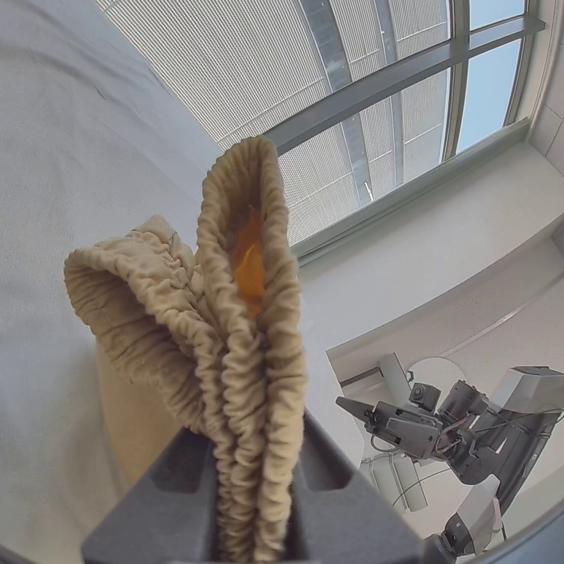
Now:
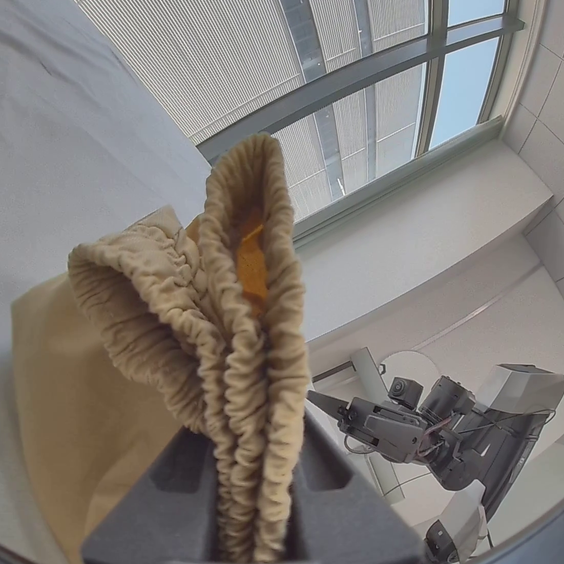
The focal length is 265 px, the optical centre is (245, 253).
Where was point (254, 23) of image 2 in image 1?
[282, 36]
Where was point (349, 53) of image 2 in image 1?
[372, 55]
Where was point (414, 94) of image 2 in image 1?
[439, 96]
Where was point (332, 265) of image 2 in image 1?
[361, 270]
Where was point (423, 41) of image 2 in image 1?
[447, 45]
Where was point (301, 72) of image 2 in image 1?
[325, 76]
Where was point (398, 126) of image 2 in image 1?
[425, 131]
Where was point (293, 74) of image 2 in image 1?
[318, 78]
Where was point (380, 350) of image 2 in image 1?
[408, 357]
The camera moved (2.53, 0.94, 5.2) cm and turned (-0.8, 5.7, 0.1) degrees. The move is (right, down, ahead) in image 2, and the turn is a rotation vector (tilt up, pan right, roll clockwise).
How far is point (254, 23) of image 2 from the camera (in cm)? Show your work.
Same point in image 1: (282, 36)
Lens distortion: too large to triangulate
Depth by eye ≈ 95.5 cm
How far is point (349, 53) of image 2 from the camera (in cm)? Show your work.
Same point in image 1: (372, 55)
Lens distortion: too large to triangulate
Depth by eye ≈ 121.0 cm
